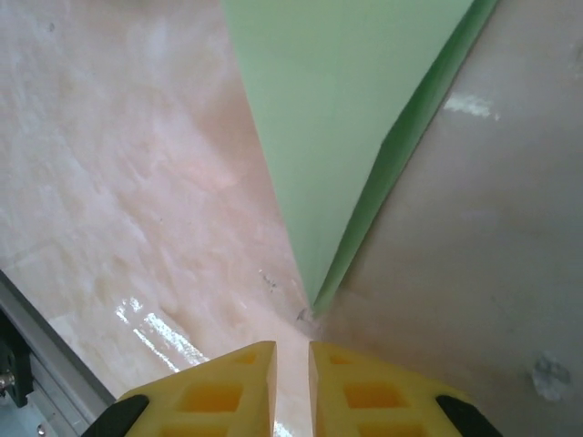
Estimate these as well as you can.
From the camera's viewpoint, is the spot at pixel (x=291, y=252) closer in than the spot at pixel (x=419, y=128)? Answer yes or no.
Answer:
No.
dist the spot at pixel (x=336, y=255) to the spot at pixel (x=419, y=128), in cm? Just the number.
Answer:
4
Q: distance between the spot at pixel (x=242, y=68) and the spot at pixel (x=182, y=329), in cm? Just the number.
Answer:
10
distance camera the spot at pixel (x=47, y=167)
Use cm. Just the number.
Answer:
17
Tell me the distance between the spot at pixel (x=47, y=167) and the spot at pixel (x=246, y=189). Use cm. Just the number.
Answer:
13
